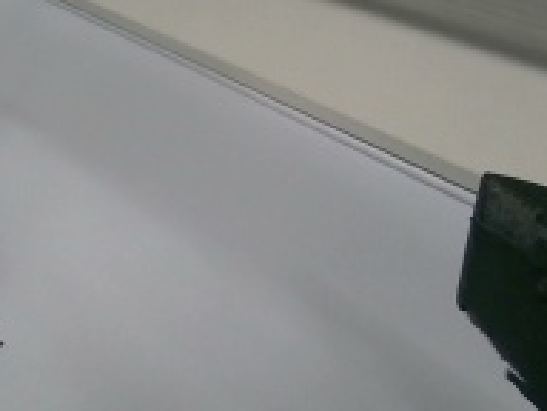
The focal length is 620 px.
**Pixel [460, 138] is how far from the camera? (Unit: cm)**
26 centimeters.

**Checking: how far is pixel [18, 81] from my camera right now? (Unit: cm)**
31 centimeters.

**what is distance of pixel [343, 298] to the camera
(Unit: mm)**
222 millimeters.

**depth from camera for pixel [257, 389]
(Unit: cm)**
20 centimeters.

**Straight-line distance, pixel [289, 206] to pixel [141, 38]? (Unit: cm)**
15 centimeters.

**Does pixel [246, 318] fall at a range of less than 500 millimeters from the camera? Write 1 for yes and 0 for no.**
1

